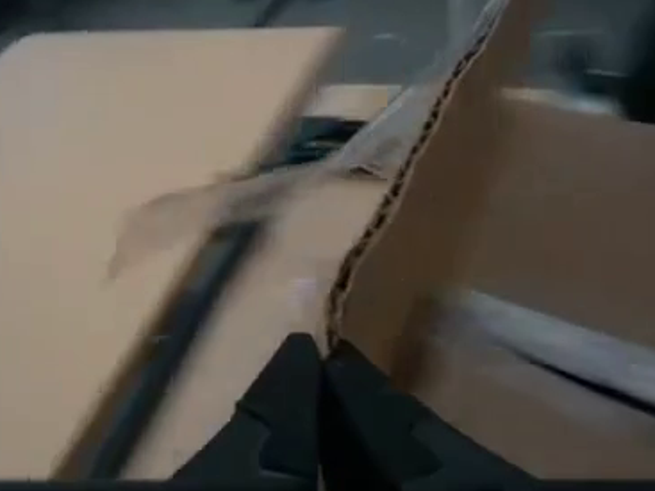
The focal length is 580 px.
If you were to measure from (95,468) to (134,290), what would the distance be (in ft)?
0.675

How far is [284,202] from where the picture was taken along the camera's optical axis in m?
0.699

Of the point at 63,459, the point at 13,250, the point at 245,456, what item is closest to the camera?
the point at 245,456

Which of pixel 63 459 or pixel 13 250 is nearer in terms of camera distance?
pixel 63 459

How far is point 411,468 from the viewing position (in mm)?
62

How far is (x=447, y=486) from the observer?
0.057 meters

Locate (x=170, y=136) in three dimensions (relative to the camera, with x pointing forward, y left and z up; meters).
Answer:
(0.844, 0.235, 0.162)

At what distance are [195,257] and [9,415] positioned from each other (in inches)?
9.82

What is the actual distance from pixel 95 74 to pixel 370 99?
1.820 feet

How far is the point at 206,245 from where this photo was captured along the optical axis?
25.99 inches

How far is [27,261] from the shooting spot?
0.682 m

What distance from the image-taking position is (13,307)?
0.625 m

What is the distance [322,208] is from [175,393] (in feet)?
0.901

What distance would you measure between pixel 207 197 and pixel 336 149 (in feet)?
0.566

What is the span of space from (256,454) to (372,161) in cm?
64.9

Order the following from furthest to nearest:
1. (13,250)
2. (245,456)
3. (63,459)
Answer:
(13,250) → (63,459) → (245,456)

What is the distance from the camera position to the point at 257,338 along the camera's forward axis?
0.556 m

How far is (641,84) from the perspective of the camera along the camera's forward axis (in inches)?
20.46

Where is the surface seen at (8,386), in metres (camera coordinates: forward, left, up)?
(0.546, 0.323, -0.142)

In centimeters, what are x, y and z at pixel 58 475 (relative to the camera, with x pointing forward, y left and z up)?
(47.2, 23.4, -20.0)

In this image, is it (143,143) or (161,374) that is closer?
(161,374)

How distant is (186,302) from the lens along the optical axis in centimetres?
60.2

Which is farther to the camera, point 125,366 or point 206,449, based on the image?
point 125,366
